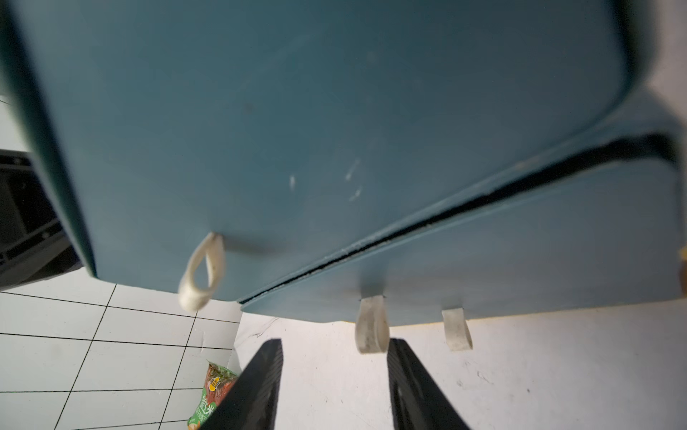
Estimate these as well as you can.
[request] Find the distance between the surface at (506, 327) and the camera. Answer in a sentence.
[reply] The photo places the surface at (506, 327) at a depth of 16.2 centimeters.
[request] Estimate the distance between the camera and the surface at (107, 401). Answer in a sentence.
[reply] The photo places the surface at (107, 401) at a depth of 47.9 centimeters.
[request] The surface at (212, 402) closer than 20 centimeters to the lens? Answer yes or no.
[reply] no
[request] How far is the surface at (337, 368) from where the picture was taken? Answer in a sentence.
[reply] The camera is separated from the surface at (337, 368) by 27.6 centimeters.
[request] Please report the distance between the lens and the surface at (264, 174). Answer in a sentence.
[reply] Looking through the camera, the surface at (264, 174) is about 4.9 centimeters away.
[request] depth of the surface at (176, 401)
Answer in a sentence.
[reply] The distance from the camera to the surface at (176, 401) is 53.6 centimeters.
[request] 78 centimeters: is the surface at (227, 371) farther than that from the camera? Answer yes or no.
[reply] no
